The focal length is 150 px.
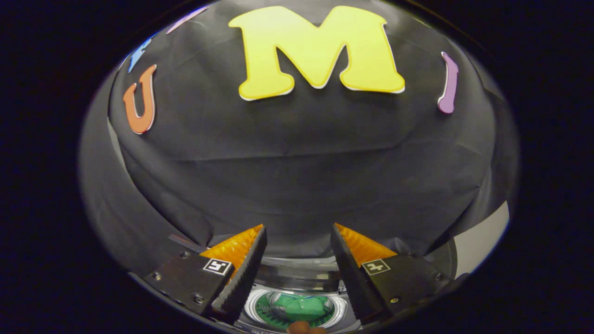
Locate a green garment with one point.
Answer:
(299, 307)

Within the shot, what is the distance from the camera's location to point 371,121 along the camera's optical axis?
299mm

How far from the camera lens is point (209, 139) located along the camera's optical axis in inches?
13.65

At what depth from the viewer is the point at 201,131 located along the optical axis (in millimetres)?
330

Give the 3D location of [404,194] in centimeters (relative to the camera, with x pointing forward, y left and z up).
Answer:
(46.6, -39.8, -11.2)

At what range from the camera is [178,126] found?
31.8 centimetres

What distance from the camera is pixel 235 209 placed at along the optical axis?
573 mm

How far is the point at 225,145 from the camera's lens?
0.358 metres

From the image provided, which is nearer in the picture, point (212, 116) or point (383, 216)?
point (212, 116)

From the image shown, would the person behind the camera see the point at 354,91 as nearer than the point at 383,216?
Yes

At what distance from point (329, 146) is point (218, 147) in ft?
0.971

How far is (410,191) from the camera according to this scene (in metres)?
0.453

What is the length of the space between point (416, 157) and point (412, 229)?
64.9 cm

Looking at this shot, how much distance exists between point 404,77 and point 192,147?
61.0cm

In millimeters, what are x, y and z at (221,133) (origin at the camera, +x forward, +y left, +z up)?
(334, 206, 106)

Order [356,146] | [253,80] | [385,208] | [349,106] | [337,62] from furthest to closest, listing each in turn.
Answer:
[385,208]
[356,146]
[349,106]
[253,80]
[337,62]

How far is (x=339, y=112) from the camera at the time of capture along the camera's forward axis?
290 millimetres

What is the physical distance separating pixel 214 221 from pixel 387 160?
87.4 centimetres

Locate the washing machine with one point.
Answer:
[297,279]
